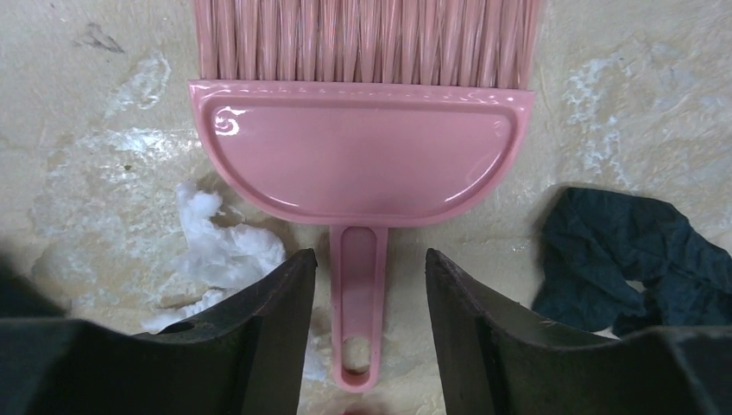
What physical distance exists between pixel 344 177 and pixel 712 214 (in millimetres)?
153

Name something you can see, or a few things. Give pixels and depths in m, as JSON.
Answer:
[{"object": "pink brush", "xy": [358, 147], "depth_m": 0.137}, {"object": "white scrap", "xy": [220, 251], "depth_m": 0.154}, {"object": "brush handle", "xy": [361, 302], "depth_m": 0.160}, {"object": "dark scrap", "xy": [621, 259], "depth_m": 0.136}]

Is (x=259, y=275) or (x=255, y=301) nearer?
(x=255, y=301)

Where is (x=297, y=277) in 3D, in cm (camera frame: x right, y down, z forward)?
(-2.3, 1.9, 11.3)

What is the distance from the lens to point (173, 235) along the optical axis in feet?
0.506

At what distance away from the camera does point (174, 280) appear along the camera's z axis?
0.525ft

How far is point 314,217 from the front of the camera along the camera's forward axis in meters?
0.144

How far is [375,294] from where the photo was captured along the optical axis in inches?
6.21

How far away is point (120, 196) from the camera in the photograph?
149 millimetres

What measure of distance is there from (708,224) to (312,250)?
6.48 inches

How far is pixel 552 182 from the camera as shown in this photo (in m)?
0.149

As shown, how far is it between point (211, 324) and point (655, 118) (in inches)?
6.57

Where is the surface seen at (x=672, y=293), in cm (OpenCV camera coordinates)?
(11.5, 3.1, 14.2)

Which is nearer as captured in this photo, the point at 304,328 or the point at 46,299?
the point at 304,328

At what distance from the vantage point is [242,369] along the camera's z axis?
66 millimetres

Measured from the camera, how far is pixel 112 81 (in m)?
0.137
